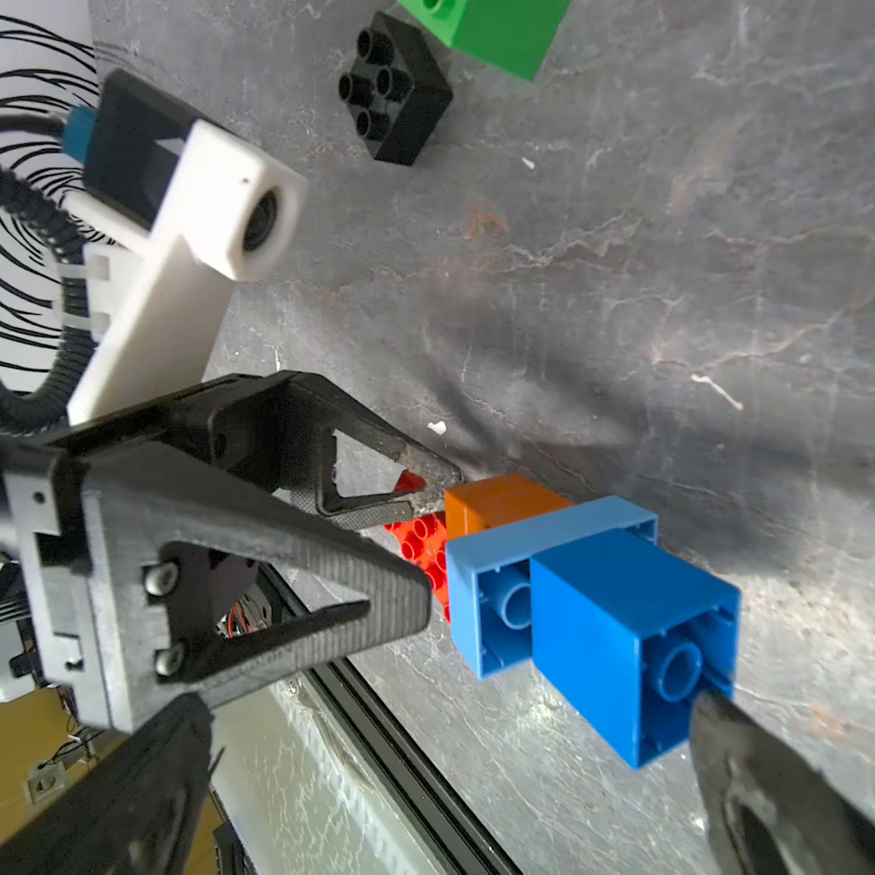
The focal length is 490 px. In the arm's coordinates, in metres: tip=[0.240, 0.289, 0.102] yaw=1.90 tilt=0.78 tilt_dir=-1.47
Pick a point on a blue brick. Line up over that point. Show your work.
Blue brick: at (637, 615)
Going straight down, the gripper lands at: (559, 622)
Offset right in the image ≈ 0.019 m
Offset up in the image ≈ 0.012 m
Image right, in the arm's axes = (cos(yaw), sin(yaw)) = (cos(1.90), sin(1.90)) = (-0.323, 0.946)
Image up, in the arm's axes = (-sin(yaw), cos(yaw)) = (-0.946, -0.323)
Move = offset right × image right + offset up × image up = 0.019 × (-0.323, 0.946) + 0.012 × (-0.946, -0.323) = (-0.017, 0.014) m
Target = tip + move = (0.240, 0.289) + (-0.017, 0.014) = (0.223, 0.303) m
Distance to move = √((-0.017)² + 0.014²) = 0.022 m
Lined up before moving (within 0.02 m)? 0.022 ≥ 0.02, so no
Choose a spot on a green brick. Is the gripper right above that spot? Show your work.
Green brick: at (501, 31)
Going straight down, the gripper lands at: (559, 622)
Offset right in the image ≈ -0.052 m
Offset up in the image ≈ 0.136 m
Image right, in the arm's axes = (cos(yaw), sin(yaw)) = (cos(1.90), sin(1.90)) = (-0.323, 0.946)
Image up, in the arm's axes = (-sin(yaw), cos(yaw)) = (-0.946, -0.323)
Move = offset right × image right + offset up × image up = -0.052 × (-0.323, 0.946) + 0.136 × (-0.946, -0.323) = (-0.112, -0.093) m
Target = tip + move = (0.240, 0.289) + (-0.112, -0.093) = (0.128, 0.196) m
Distance to move = √((-0.112)² + (-0.093)²) = 0.146 m
Lined up (within 0.02 m)? 0.146 ≥ 0.02, so no
